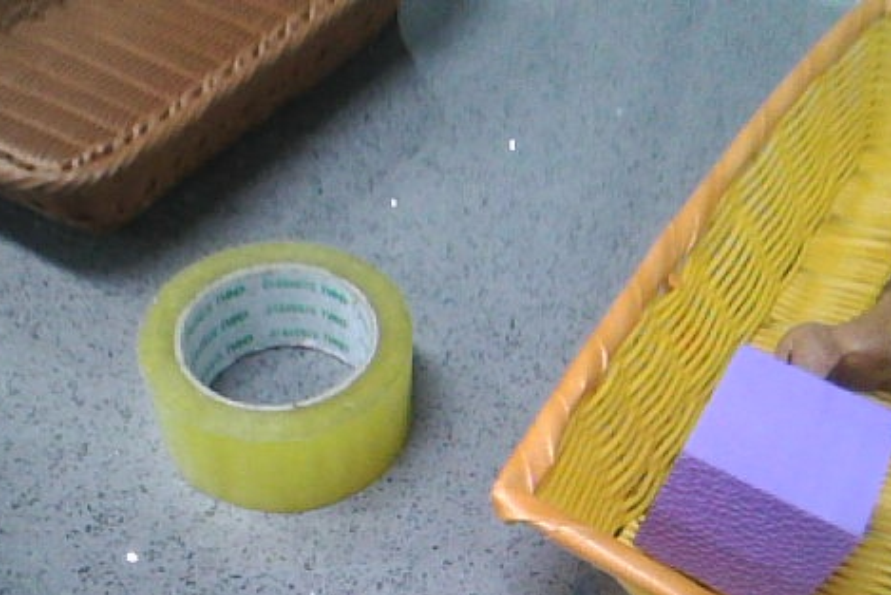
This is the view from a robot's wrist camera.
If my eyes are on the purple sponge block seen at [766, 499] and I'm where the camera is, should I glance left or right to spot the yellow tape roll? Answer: left
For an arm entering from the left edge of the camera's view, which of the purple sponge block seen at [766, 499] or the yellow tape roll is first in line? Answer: the yellow tape roll
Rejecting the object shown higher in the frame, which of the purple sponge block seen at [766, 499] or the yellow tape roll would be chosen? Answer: the purple sponge block
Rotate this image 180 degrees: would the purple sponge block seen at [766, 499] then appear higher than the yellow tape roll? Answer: yes
